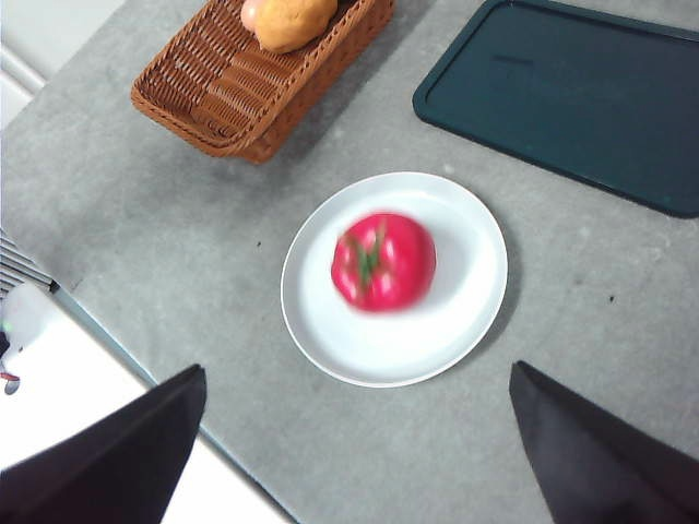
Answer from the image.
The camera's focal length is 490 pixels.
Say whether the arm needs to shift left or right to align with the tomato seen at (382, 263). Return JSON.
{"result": "right"}
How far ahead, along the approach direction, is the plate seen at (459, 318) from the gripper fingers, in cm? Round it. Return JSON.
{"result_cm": 23}
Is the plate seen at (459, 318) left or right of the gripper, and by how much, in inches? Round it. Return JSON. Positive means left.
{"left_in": -3}
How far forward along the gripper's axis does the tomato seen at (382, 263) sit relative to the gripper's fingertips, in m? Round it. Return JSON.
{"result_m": 0.22}
